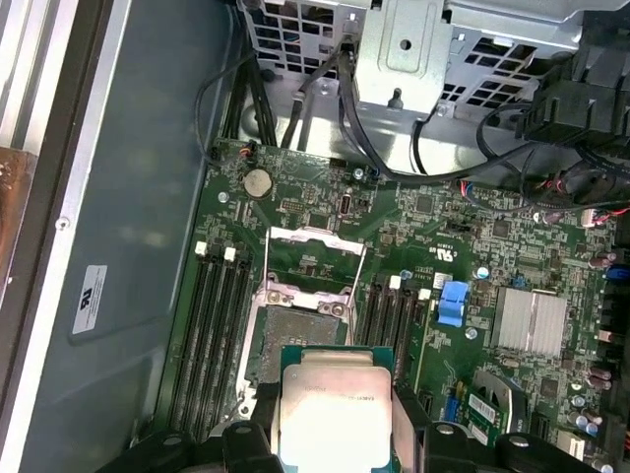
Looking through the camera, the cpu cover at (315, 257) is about 28.3cm away.
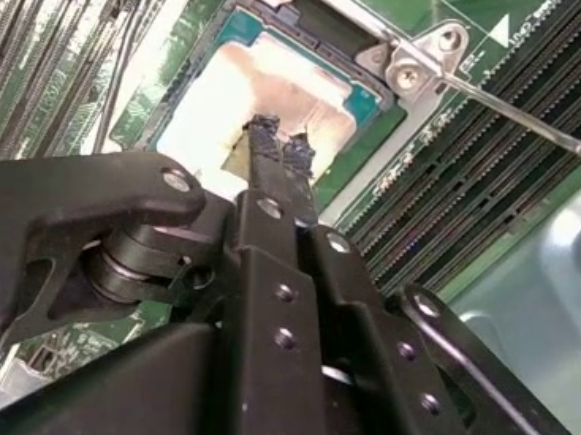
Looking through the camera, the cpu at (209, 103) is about 16.2cm away.
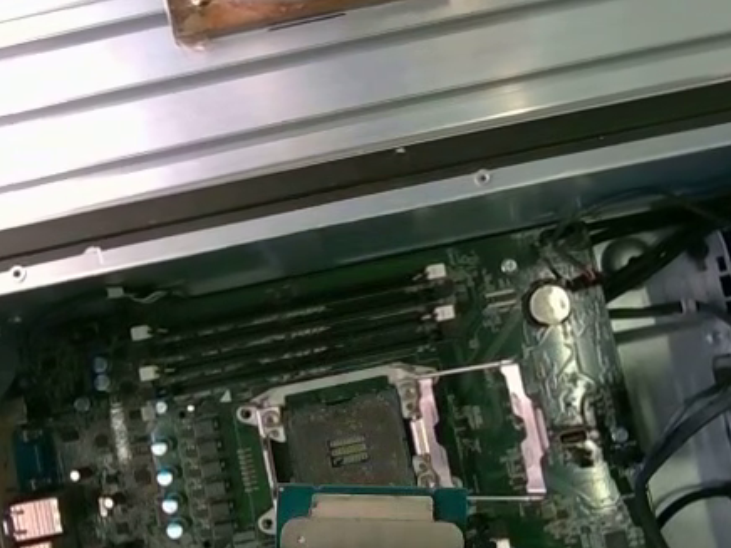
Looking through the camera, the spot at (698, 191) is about 34.5cm away.
